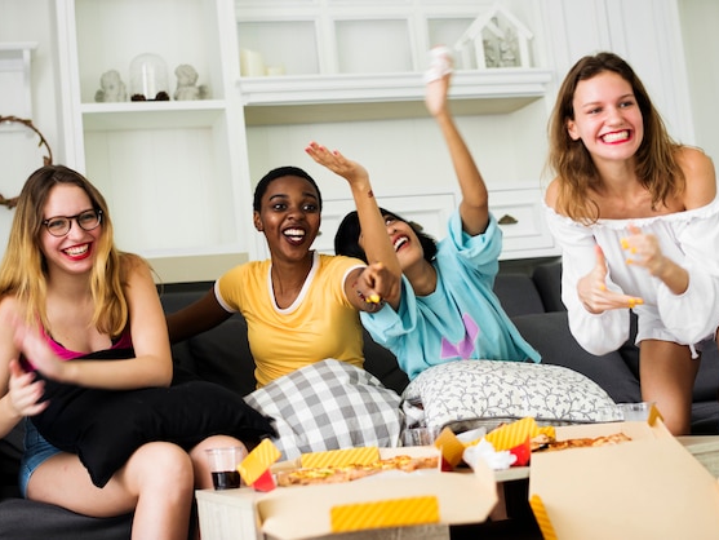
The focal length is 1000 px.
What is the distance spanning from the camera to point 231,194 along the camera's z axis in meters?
3.35

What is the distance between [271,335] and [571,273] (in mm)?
721

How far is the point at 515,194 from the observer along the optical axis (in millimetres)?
3544

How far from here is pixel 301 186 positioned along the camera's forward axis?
2.44m

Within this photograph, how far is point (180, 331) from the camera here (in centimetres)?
250

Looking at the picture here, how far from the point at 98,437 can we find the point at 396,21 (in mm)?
2481

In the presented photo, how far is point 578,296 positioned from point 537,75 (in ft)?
5.86

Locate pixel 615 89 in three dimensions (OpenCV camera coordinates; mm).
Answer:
(536, -377, 2095)

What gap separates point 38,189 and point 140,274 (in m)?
0.27

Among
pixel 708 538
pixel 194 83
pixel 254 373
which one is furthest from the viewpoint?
pixel 194 83

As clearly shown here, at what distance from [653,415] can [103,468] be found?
3.12 ft

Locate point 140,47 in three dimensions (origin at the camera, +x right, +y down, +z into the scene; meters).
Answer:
(-0.79, -0.81, 3.65)

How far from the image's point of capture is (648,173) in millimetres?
2082

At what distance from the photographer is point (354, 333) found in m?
2.43

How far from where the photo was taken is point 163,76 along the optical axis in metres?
3.47

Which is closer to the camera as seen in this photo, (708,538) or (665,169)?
(708,538)

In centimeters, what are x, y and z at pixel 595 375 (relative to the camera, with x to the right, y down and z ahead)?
(63, 28, 266)

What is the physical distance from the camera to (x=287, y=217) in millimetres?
2398

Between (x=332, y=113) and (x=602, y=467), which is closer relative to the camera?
(x=602, y=467)

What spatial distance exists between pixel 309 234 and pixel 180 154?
1.36 metres

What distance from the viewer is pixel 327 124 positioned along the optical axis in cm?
379

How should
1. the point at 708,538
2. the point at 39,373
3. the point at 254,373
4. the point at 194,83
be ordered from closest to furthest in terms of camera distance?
1. the point at 708,538
2. the point at 39,373
3. the point at 254,373
4. the point at 194,83

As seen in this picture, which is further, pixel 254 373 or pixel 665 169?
pixel 254 373
